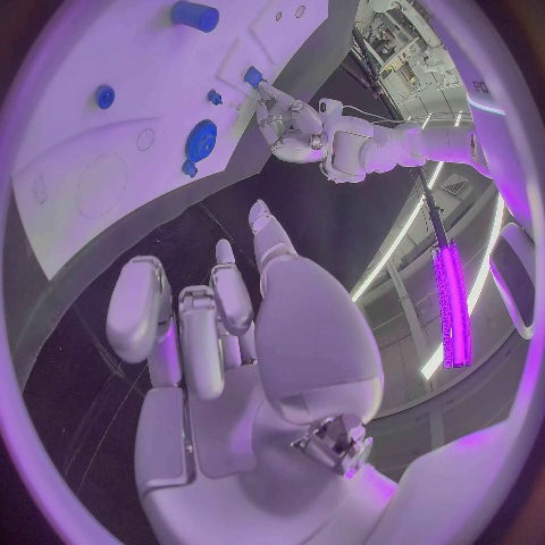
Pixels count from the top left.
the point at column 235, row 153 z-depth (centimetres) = 35.6
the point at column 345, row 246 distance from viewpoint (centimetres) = 107.0
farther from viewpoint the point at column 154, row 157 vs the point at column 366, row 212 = point at column 366, row 212
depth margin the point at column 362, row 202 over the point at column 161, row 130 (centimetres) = 75.9
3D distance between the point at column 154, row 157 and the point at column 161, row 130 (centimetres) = 3.2
